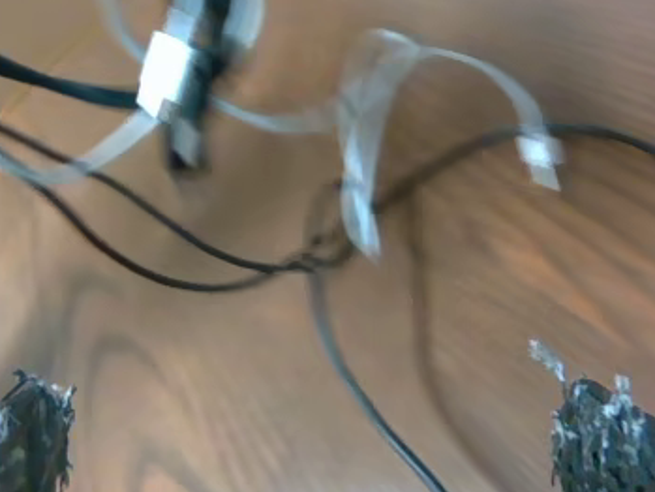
Which one is deeper in the image, point x=137, y=308 or point x=552, y=414? Answer: I'd go with point x=137, y=308.
Estimate how far from the lens point x=558, y=228 is. Answer: I'd estimate 29.7 centimeters.
Please compute the straight-line distance between point x=137, y=308 and point x=485, y=391. Answer: That's roughly 26.8 centimeters.
Please give distance of point x=381, y=327 from point x=40, y=254. Answer: 39.3 centimeters
how far away is point x=485, y=391 from the camera in this shot Answer: Close to 27.5 centimeters.
what depth is point x=40, y=254 at Answer: 56.9 centimeters, roughly.
I need to know if point x=381, y=327 is closer than 40 centimeters to the camera. Yes or no? Answer: Yes
